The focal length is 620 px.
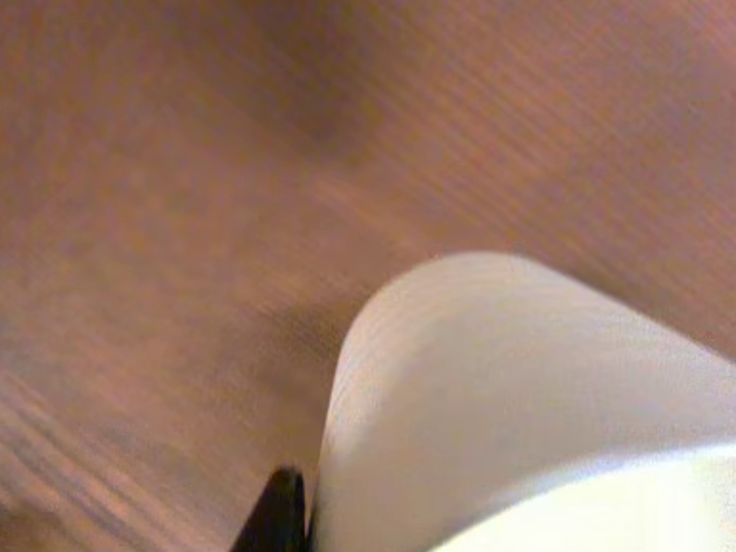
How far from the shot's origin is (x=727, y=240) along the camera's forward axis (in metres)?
0.24

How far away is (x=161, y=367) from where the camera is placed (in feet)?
0.66

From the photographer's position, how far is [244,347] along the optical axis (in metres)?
0.21

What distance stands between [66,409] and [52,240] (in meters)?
0.06

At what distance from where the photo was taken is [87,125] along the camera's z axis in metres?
0.19

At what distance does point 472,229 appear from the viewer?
220mm

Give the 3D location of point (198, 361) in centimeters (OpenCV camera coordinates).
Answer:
(-5.7, 2.8, 20.3)

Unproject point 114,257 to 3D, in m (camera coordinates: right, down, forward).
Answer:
(-0.083, -0.006, 0.196)

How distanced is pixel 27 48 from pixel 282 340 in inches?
4.88

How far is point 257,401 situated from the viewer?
0.682 feet

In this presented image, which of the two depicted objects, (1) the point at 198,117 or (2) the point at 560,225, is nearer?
(1) the point at 198,117

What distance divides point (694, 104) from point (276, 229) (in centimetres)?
16.0

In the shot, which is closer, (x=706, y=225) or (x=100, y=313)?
(x=100, y=313)

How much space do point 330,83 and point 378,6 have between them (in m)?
0.03

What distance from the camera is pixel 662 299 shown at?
23.7 cm

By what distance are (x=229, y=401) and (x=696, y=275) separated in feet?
0.58

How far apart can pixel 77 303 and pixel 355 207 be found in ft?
0.32

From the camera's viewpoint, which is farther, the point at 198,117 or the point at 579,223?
the point at 579,223

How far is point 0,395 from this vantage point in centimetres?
19.1

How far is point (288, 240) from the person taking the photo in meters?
0.21

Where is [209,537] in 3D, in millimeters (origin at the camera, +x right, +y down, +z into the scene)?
(-54, 89, 206)
